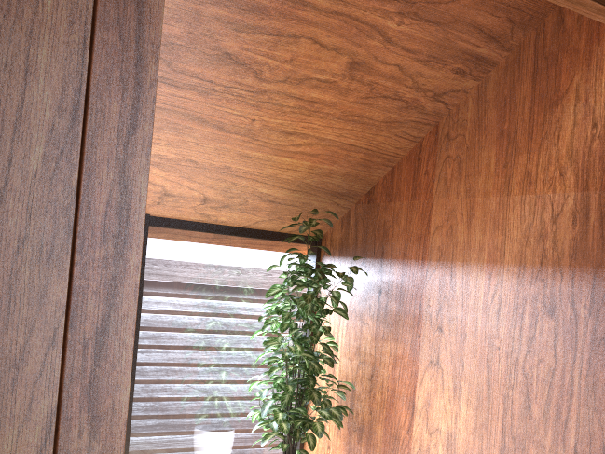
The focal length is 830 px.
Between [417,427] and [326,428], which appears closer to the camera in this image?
[417,427]

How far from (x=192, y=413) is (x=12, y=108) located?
3.70 meters

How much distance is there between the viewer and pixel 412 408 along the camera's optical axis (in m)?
4.35

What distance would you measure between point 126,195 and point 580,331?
260 cm

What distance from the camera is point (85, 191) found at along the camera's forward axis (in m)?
1.39

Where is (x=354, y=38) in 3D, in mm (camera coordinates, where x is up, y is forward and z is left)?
(840, 3750, -235)

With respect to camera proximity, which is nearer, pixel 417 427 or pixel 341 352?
pixel 417 427

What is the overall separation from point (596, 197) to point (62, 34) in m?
2.71

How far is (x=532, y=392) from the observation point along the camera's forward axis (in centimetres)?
368

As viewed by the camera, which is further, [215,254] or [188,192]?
[215,254]

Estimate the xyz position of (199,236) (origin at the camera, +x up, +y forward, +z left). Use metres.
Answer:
(-0.06, 4.83, 0.60)

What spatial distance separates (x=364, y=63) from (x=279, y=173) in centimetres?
90

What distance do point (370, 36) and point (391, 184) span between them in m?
1.16

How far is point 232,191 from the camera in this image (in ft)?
15.1

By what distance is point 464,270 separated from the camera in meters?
4.14

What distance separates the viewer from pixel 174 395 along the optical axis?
4742mm

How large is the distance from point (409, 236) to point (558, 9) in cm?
140

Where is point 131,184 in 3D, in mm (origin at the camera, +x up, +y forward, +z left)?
(72, 1435, 290)

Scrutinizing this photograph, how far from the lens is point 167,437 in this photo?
186 inches

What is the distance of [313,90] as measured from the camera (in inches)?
158

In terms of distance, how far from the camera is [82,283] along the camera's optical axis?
1387mm

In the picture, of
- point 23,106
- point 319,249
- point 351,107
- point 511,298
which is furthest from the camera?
point 319,249

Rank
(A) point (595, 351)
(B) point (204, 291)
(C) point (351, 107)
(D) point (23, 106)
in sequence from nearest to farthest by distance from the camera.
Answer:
(D) point (23, 106) → (A) point (595, 351) → (C) point (351, 107) → (B) point (204, 291)
